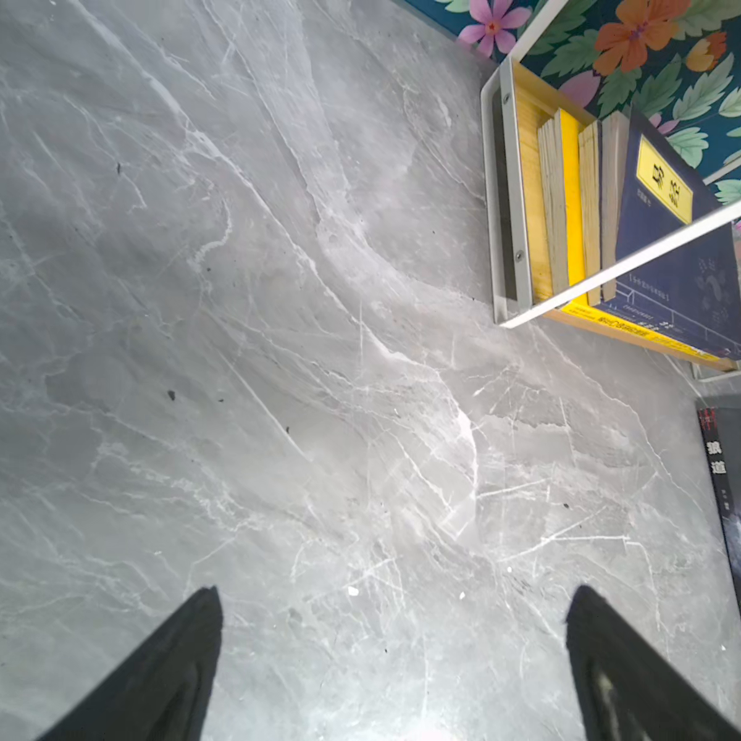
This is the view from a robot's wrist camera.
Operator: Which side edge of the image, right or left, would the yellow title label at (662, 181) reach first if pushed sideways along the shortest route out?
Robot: Right.
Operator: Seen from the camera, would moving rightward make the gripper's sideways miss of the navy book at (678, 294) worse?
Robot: No.
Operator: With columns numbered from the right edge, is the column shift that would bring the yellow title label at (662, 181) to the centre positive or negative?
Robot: Positive.
